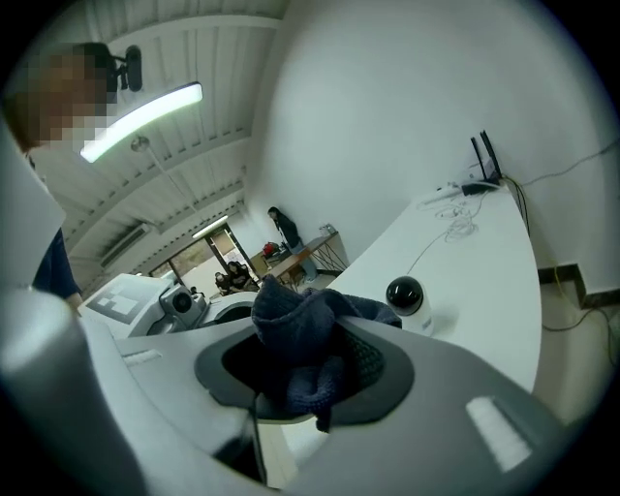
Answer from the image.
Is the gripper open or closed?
Closed on some fabric, it seems
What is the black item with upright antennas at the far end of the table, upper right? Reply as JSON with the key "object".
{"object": "what looks like a Wi-Fi router"}
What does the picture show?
A fisheye view from a gripper in a white-walled room, with dark blue fabric at the gripper, a long white table to the right and several people around.
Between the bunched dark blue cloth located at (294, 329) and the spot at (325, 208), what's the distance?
approx 1.66 meters
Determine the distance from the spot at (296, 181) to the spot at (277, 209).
Around 0.94 meters.
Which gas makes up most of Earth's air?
Nitrogen
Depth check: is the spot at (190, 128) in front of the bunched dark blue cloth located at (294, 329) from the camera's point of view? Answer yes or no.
no
